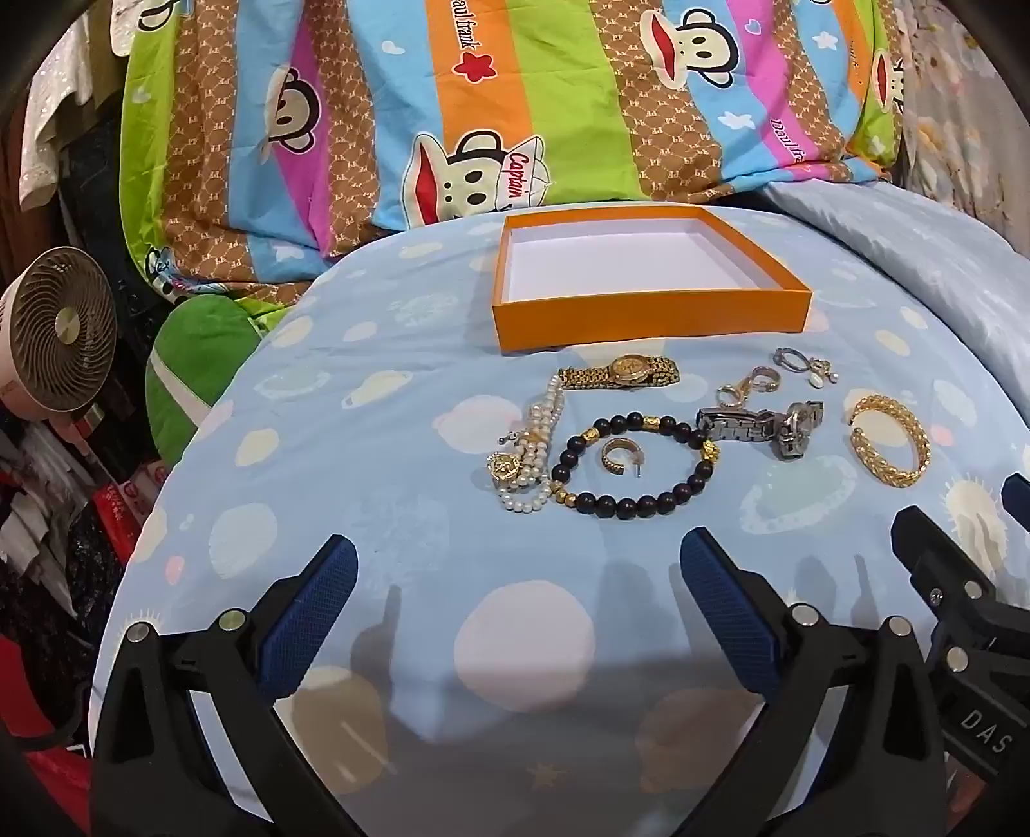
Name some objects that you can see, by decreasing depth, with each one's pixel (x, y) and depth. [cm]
- green cushion: [197, 352]; 42.5 cm
- orange box: [627, 271]; 29.8 cm
- gold wristwatch: [628, 371]; 19.9 cm
- silver ring: [761, 378]; 18.6 cm
- gold bangle: [613, 467]; 16.0 cm
- pearl bracelet: [523, 483]; 15.7 cm
- silver wristwatch: [790, 431]; 14.2 cm

